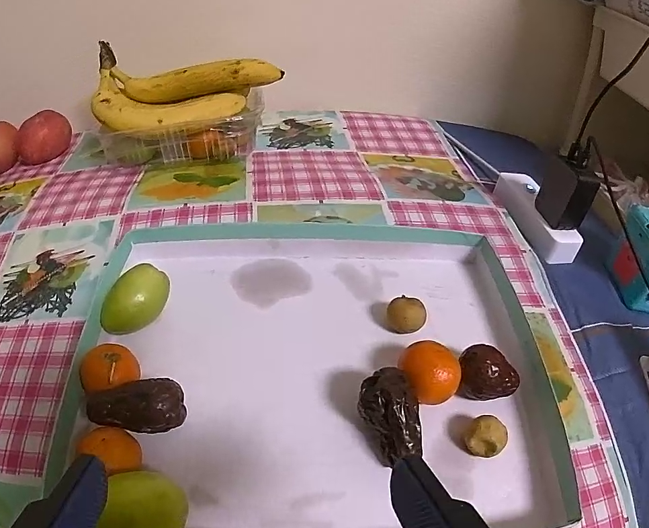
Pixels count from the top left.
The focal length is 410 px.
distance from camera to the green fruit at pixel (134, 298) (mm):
238
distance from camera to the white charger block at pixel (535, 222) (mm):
375
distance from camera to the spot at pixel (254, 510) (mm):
180
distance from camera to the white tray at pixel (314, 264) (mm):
318
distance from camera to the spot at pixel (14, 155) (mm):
439
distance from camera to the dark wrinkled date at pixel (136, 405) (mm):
186
